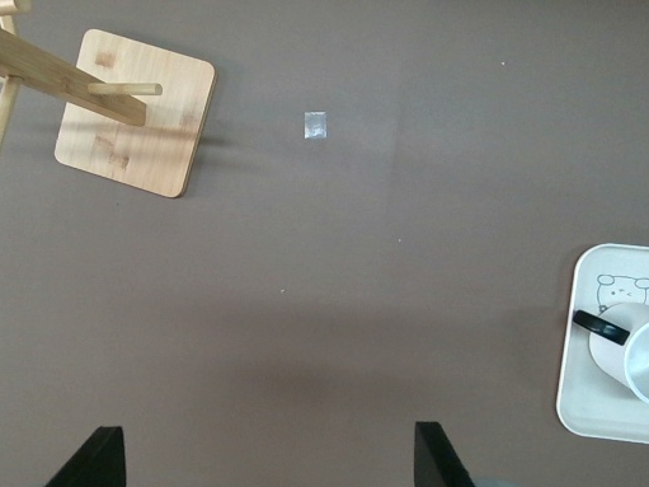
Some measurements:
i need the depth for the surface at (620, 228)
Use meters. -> The depth is 0.555 m.
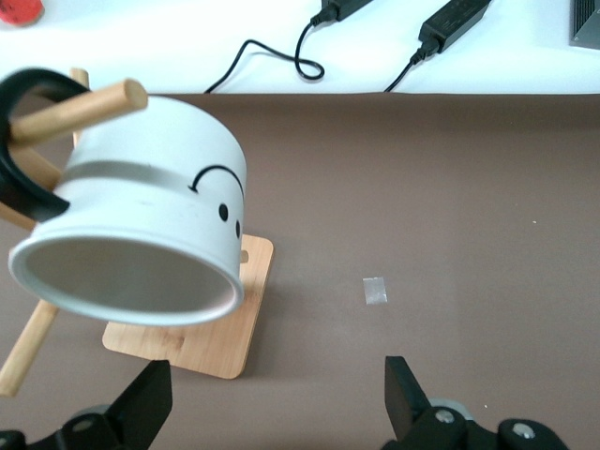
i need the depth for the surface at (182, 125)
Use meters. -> The depth is 0.169 m.
